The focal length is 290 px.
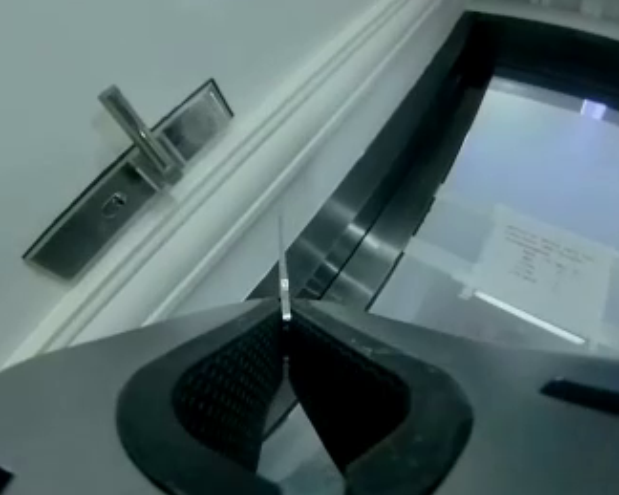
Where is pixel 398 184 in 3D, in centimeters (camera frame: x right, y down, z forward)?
(24.2, -16.2, 75.5)

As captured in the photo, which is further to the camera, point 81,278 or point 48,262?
point 81,278

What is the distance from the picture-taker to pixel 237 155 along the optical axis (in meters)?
0.381

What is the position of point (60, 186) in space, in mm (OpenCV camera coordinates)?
(-272, -51, 246)

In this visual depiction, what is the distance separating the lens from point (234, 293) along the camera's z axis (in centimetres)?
54.1

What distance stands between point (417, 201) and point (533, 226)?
0.301 m

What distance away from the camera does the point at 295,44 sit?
38.7cm

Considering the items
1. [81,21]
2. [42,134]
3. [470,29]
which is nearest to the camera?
[81,21]

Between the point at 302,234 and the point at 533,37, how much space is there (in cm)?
125.9

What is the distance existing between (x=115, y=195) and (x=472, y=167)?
84.9cm

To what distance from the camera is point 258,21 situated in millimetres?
317

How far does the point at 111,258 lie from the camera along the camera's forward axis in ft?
1.072

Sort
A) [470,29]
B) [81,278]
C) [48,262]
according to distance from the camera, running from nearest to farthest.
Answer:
[48,262], [81,278], [470,29]

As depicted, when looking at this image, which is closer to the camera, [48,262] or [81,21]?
[81,21]

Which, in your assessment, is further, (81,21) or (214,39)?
(214,39)

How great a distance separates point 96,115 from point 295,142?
0.962 feet

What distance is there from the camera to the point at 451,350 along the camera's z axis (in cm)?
8.0

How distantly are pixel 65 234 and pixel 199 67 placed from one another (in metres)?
0.263

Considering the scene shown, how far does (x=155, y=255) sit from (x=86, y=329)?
14.0cm

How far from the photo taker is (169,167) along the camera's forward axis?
32.5 cm

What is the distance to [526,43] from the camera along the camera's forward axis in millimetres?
871

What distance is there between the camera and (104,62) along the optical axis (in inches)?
8.22

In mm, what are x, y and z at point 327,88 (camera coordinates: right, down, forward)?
(37, -271, 447)
